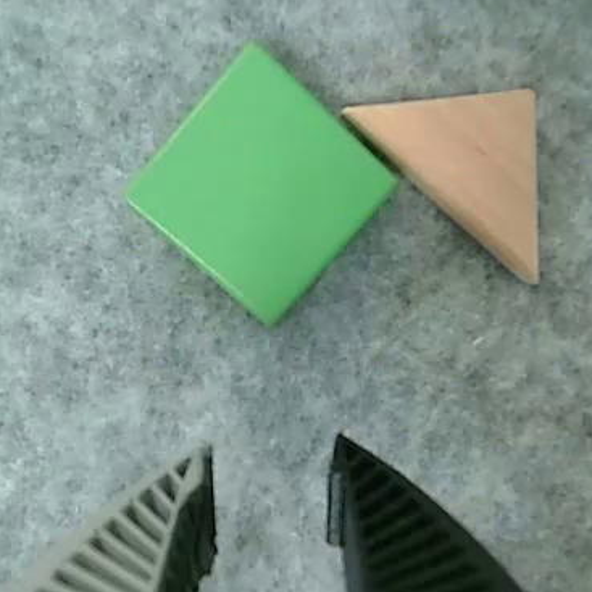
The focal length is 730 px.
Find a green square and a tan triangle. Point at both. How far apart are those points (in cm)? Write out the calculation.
Green square: pixel (260, 187), depth ≈ 12.7 cm
Tan triangle: pixel (465, 149), depth ≈ 13.0 cm
Difference in the image plane ≈ 3.7 cm
Depth difference = 13.0 − 12.7 = 0.3 cm
Total distance = √(difference in the image plane² + depth difference²) = √(3.7² + 0.3²) = 3.7 cm
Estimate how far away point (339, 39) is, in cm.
13.3
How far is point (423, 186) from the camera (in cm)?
13.3
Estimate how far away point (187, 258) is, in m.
0.138
